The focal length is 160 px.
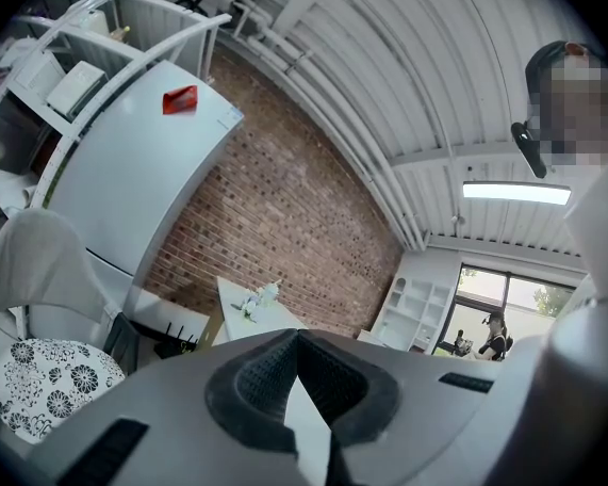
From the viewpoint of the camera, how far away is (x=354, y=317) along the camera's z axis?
2323mm

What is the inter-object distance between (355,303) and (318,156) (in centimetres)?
204.7

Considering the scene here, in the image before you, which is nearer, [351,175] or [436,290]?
[351,175]

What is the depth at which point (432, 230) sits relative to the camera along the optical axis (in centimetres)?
267.0

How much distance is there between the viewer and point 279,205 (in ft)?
4.729

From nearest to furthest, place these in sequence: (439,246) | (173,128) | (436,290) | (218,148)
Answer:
(173,128) → (218,148) → (436,290) → (439,246)

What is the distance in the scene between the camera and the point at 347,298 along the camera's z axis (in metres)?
2.169

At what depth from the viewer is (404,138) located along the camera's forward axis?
157.2 cm

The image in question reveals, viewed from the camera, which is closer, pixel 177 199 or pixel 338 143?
pixel 177 199

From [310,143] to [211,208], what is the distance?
1191 mm

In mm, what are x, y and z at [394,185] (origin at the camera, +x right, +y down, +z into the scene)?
(1117, -708, 1811)

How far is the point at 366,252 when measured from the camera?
2298 millimetres

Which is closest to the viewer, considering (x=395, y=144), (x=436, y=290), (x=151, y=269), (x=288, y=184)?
(x=151, y=269)

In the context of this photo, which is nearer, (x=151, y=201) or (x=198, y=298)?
(x=151, y=201)

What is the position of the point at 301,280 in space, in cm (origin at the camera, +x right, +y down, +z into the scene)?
(-2.1, 40.2, 167.5)

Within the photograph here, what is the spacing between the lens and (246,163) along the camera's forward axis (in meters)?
1.225

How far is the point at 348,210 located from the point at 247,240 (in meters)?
1.296

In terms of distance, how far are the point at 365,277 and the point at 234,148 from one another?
233.0cm

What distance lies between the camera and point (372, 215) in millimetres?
2295

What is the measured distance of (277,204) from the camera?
1.429 meters

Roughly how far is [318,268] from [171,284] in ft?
4.677

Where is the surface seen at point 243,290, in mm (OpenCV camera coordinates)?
(-451, 353, 1117)

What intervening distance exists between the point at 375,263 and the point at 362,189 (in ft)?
3.879
